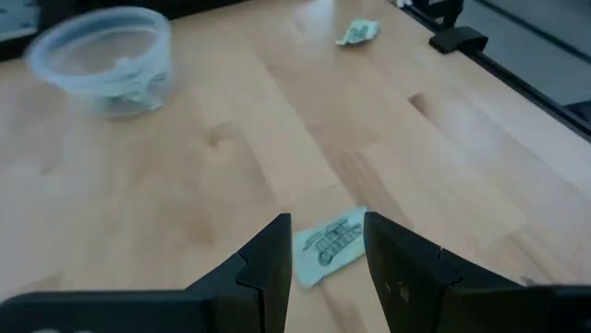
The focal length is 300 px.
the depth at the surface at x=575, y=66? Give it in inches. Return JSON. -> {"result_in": 52.4}
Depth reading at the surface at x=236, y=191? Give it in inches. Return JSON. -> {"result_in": 8.2}
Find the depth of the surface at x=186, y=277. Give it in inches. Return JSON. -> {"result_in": 6.9}
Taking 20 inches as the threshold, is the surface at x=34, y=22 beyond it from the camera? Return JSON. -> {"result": false}
